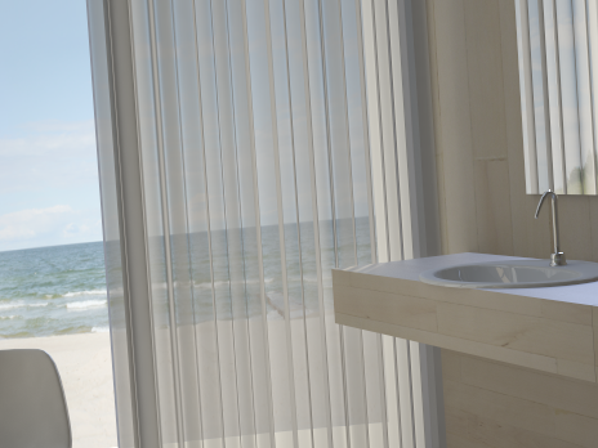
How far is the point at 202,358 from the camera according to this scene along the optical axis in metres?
3.59

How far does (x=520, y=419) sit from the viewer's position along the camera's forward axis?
3.53m

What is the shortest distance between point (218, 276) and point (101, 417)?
34.7 ft

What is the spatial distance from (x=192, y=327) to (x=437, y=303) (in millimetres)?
803

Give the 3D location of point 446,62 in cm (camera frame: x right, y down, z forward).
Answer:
(51, -56, 392)

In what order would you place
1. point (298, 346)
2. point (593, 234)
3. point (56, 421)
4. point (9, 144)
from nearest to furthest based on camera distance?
point (56, 421)
point (593, 234)
point (298, 346)
point (9, 144)

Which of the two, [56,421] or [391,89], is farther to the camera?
[391,89]

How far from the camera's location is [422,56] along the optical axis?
389 centimetres

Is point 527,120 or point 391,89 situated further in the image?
point 391,89

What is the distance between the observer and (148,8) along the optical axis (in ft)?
11.3

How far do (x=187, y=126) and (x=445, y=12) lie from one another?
1.01 m

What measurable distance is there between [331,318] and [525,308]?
1.06 m

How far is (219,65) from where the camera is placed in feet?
11.8

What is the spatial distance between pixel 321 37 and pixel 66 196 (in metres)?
10.2

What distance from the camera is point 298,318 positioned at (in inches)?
146

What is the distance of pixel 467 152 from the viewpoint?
3867 millimetres

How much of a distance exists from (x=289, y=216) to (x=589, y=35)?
1.09 metres

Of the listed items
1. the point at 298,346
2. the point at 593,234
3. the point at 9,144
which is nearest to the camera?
the point at 593,234

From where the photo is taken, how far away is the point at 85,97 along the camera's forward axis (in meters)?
13.5

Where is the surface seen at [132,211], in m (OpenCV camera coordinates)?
(-0.51, -0.04, 3.47)

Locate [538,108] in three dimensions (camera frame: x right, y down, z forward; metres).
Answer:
(0.72, -0.35, 3.49)

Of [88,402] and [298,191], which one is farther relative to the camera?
[88,402]

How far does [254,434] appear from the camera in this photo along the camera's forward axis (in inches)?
143
